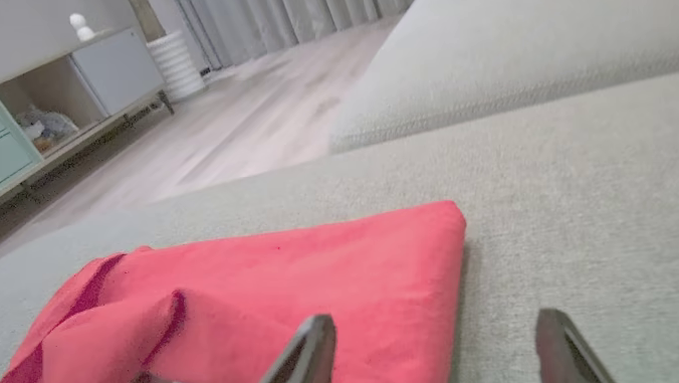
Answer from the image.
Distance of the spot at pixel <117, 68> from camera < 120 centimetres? Nope
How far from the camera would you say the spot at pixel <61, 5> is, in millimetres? 3107 millimetres
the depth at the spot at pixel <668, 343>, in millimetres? 140 millimetres
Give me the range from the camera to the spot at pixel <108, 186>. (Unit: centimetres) 229 centimetres
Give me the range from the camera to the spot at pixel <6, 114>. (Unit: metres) 2.28 metres
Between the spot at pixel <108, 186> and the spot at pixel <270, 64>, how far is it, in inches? 63 inches
